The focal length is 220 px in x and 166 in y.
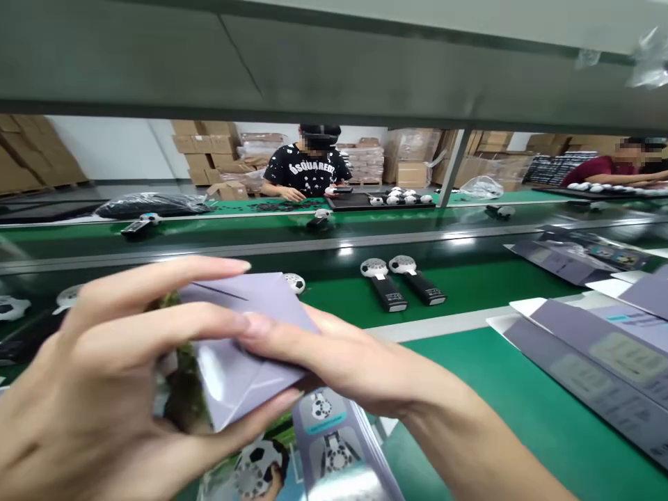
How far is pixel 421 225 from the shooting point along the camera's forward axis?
1.207 metres

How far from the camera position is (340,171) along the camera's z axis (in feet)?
4.565

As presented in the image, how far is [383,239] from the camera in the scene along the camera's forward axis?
4.251 ft

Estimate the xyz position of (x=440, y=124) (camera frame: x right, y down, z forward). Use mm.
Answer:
(475, -738, 903)

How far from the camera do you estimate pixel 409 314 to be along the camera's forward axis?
1.314 feet

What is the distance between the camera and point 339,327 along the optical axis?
5.52 inches

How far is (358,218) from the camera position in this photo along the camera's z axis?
1.226 metres

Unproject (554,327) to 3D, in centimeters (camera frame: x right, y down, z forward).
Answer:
(31.0, 14.4, 28.2)

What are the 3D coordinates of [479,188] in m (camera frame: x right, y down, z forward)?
(0.966, -0.541, 1.350)

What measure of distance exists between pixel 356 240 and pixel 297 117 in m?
0.859

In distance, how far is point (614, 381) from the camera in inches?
8.84

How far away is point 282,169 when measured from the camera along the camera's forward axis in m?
1.246

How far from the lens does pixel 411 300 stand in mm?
421
